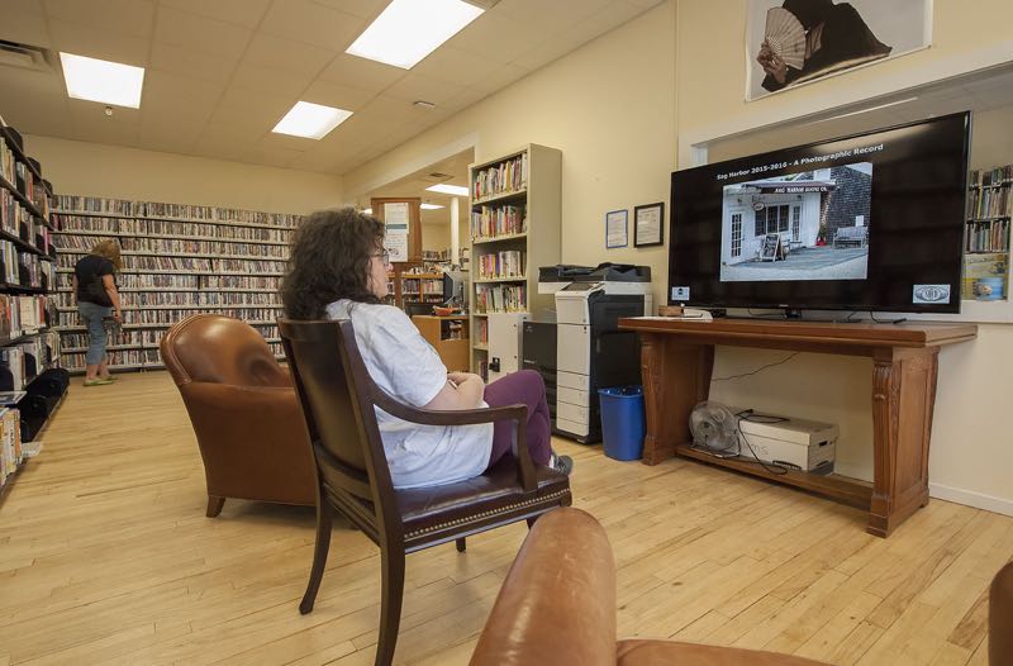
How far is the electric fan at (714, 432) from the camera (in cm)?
293.8
